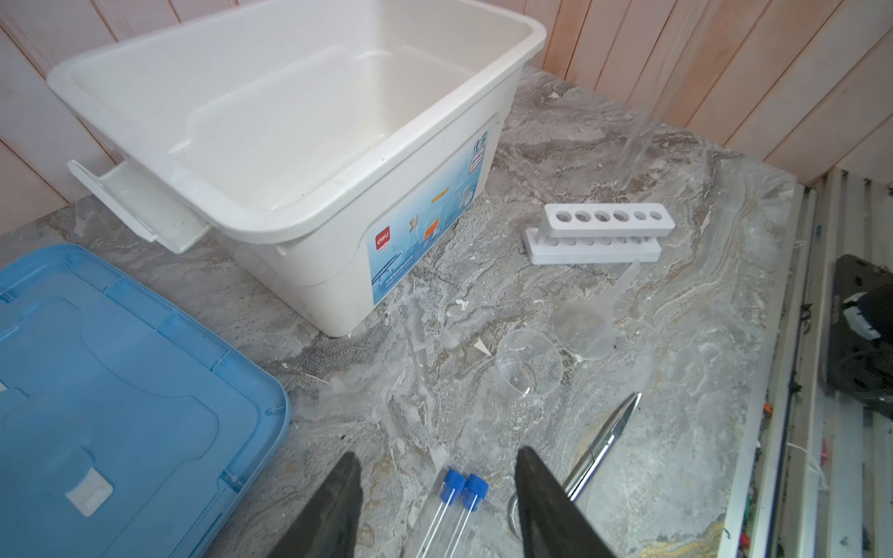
In a list sorted by decreasing x-coordinate, would an object exactly at the image centre come before or after the blue lid near (144, 421)?
before

If the gripper sweeps from the far right of the camera view to the far left, does it pass the blue lid near (144, 421) after or before passing its current position?
after

